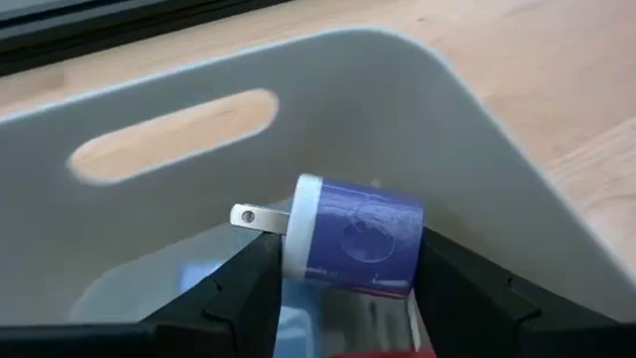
Query: depth from camera for the blue plug at (355, 238)
[centimeters] Digits only.
Result: 9
Query: Can you measure the blue plug at (355, 238) to the grey tray at (444, 124)? [centimeters] Digits only.
Result: 5
Query: What is the distance between the camera and the grey tray at (444, 124)? [centimeters] Digits only.
Result: 11
Query: Can you estimate how far pixel (238, 258) is from pixel (384, 109)? [centimeters] Digits only.
Result: 7
Query: What's nearer the camera in this picture, pixel (316, 49) or pixel (520, 127)?
Result: pixel (316, 49)
